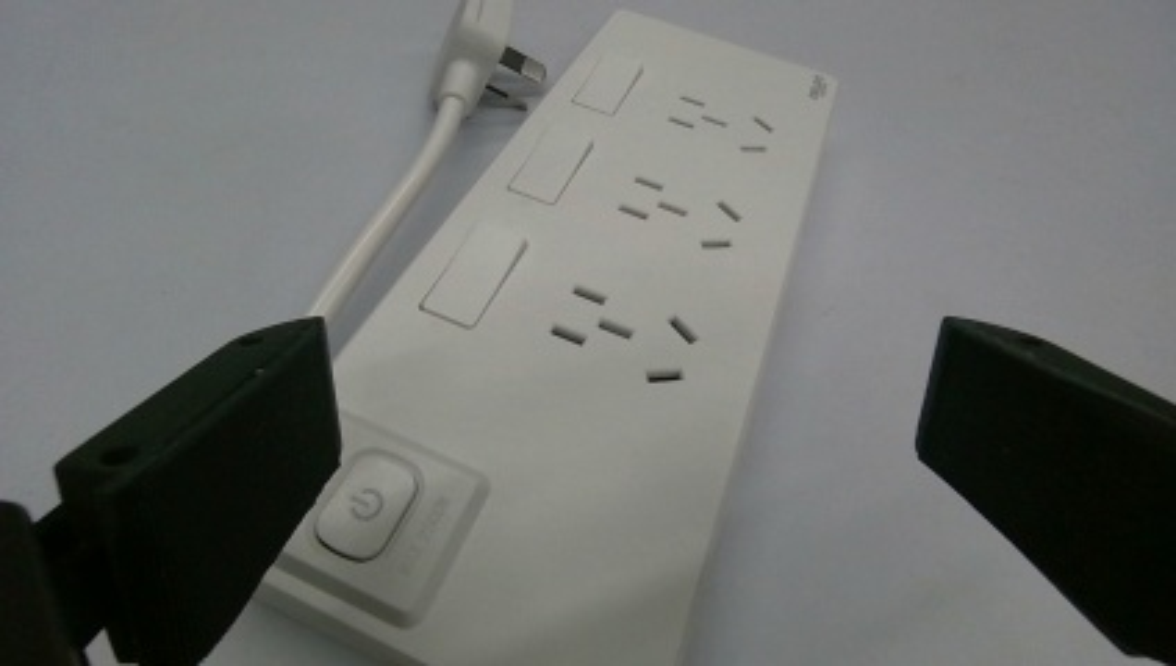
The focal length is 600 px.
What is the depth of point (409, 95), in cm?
21.8
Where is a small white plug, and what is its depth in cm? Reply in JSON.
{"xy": [475, 48], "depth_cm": 19.0}
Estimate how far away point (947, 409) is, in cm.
8.8
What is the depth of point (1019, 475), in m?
0.078
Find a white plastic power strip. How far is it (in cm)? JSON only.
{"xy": [550, 367], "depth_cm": 13.1}
